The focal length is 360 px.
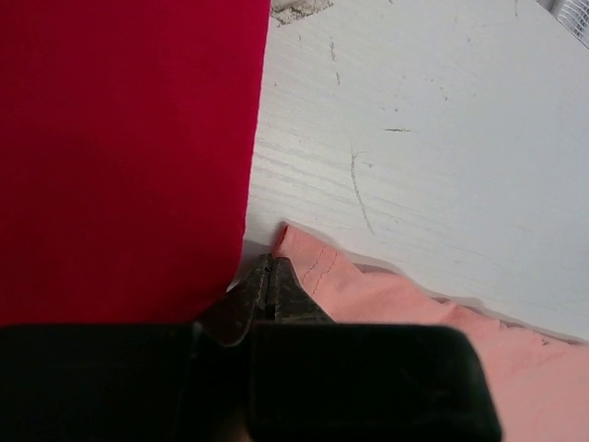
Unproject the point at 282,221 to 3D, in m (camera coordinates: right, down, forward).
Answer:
(-0.002, -0.001, 0.149)

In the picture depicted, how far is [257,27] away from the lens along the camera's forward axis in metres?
0.12

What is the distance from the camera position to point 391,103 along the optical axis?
154mm

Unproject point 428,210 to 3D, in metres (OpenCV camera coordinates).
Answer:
(0.070, -0.007, 0.179)

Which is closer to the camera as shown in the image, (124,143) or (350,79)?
(124,143)

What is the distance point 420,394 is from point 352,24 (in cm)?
14.1

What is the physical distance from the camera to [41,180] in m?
0.11

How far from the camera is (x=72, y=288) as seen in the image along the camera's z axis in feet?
0.38

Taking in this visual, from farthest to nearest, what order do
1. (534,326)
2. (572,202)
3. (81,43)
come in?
(534,326), (572,202), (81,43)

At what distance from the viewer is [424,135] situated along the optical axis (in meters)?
0.17

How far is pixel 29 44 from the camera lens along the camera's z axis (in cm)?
9.7

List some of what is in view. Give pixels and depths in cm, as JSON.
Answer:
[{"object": "folded red t-shirt", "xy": [120, 157], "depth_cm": 11.3}]

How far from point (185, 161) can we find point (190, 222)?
0.02 m

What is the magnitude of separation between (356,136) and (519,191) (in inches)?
4.57

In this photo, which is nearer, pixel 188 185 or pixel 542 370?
pixel 188 185

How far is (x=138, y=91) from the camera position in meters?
0.11

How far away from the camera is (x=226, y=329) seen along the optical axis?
7.6 centimetres

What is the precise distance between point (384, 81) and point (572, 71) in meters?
0.12
